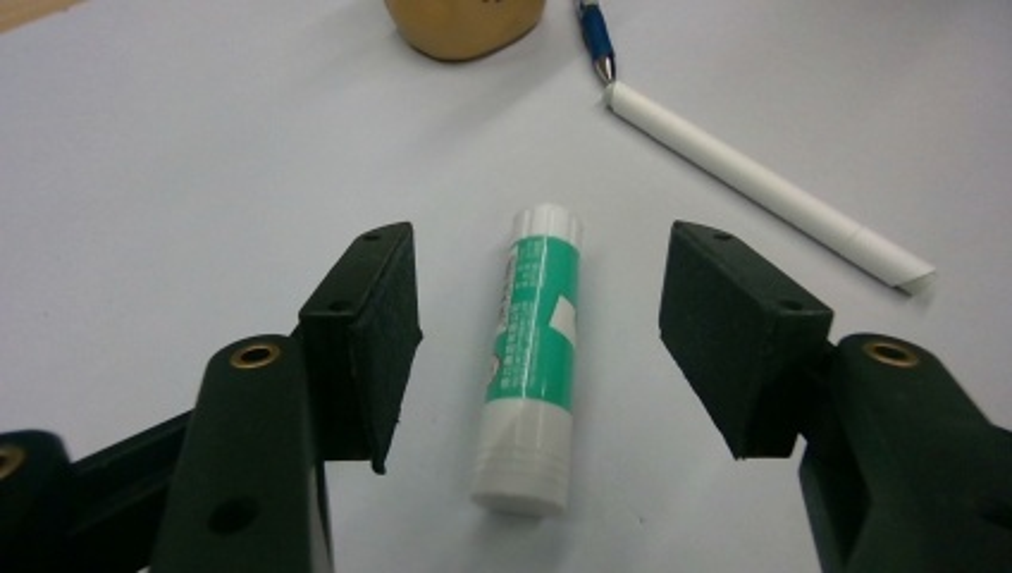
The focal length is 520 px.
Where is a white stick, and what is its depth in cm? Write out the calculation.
Position in the image: (824, 223)
Edge pixels: (604, 94), (924, 283)
Apparent size = sqrt((924 - 604)^2 + (283 - 94)^2) = 372 px
Real size: about 14.5 cm
Distance from the camera = focal length * real size / apparent size = 520 * 14.5 / 372 = 20.3 cm
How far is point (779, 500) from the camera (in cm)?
14.7
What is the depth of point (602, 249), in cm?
19.8
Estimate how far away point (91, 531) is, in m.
0.062
